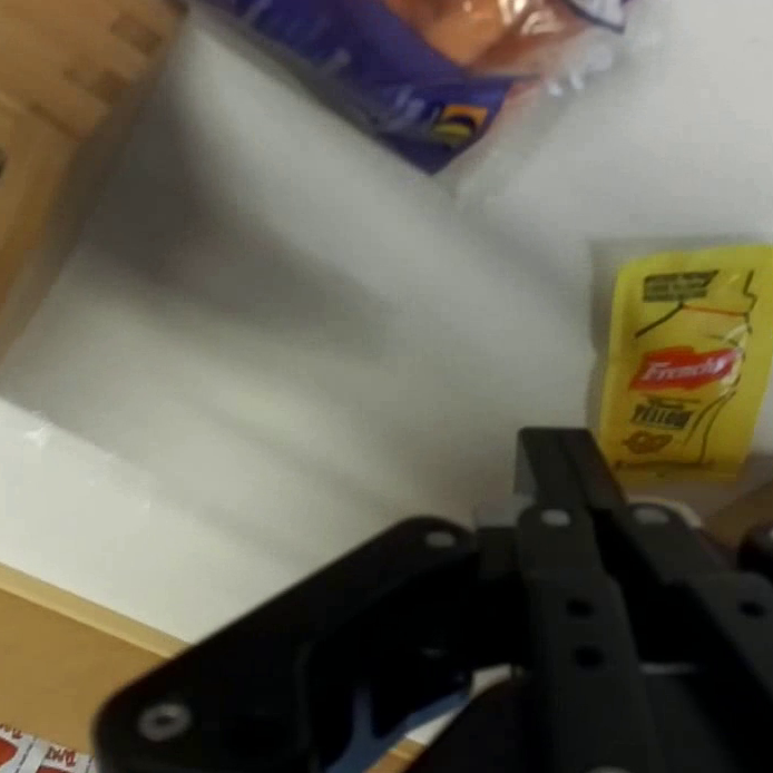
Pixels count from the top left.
The carrot bag at (429,68) is how far from the camera? Report lengths in centimetres.
13.4cm
how wide would u say the yellow sachet is
Report lengths in centimetres.
4.0cm
Please report the distance between the lens and the yellow sachet. Report lengths in centimetres.
19.0cm
